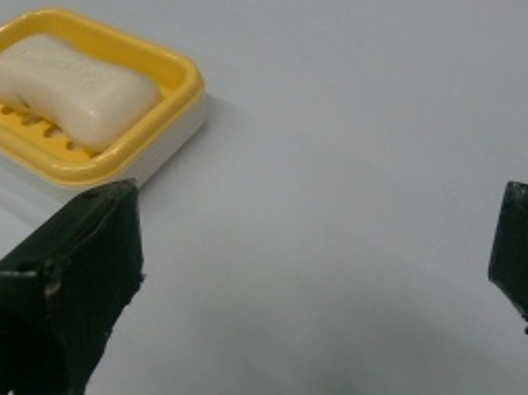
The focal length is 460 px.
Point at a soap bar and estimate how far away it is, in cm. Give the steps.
Pixel: (49, 80)
Opposite edges: (53, 121), (87, 56)
Size in the image = √((87 - 53)² + (121 - 56)²) = 73 px
Real size ≈ 3.8 cm
Depth = focal length · real size / size in the image = 460 · 3.8 / 73 = 23.9 cm
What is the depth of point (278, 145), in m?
0.247
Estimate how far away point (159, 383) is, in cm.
16.9
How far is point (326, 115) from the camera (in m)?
0.261
